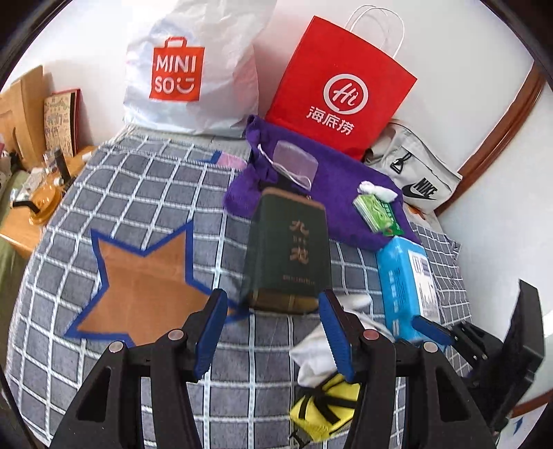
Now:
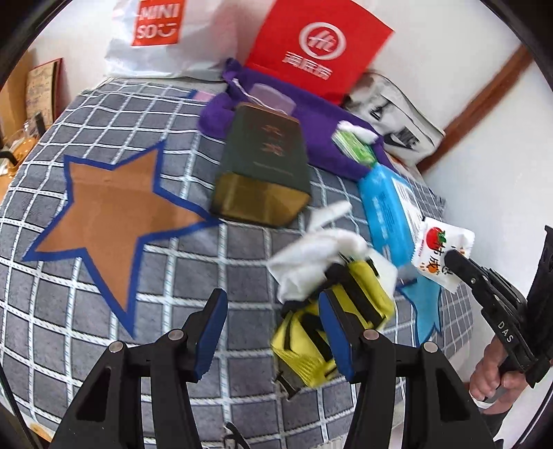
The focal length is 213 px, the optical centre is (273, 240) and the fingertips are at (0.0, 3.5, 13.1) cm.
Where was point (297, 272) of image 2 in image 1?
[314, 359]
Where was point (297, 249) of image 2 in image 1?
[316, 344]
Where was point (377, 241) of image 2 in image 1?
[388, 314]
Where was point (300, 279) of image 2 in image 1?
[317, 367]
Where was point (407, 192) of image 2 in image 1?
[421, 261]
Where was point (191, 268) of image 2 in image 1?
[226, 357]
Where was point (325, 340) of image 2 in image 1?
[332, 411]
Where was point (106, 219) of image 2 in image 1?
[144, 307]
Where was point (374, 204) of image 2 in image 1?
[389, 278]
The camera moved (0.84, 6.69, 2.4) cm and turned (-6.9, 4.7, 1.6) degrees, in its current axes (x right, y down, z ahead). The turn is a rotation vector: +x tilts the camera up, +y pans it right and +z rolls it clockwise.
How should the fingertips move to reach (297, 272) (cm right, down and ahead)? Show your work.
Match in image 1: (314, 359)
Lens distortion: too large to triangulate
Estimated depth ≈ 17.0 cm
Right of the camera = (x - centre x) × depth / focal length = (297 - 273) × 17.0 / 213 = 1.9 cm
Down from the camera = (y - centre y) × depth / focal length = (272 - 240) × 17.0 / 213 = 2.6 cm
From the fingertips = (right, down, depth) - fingertips = (1.9, 2.6, 17.0) - (0.0, 3.5, 13.1) = (1.9, -0.9, 3.9) cm
Between the fingers? no
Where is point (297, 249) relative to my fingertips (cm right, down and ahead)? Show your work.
Match in image 1: (316, 344)
Lens distortion: too large to triangulate
Estimated depth ≈ 17.1 cm
Right of the camera = (x - centre x) × depth / focal length = (297 - 273) × 17.1 / 213 = 1.9 cm
Down from the camera = (y - centre y) × depth / focal length = (249 - 240) × 17.1 / 213 = 0.7 cm
From the fingertips = (right, down, depth) - fingertips = (1.9, 0.7, 17.1) - (0.0, 3.5, 13.1) = (1.9, -2.8, 4.0) cm
Between the fingers? no
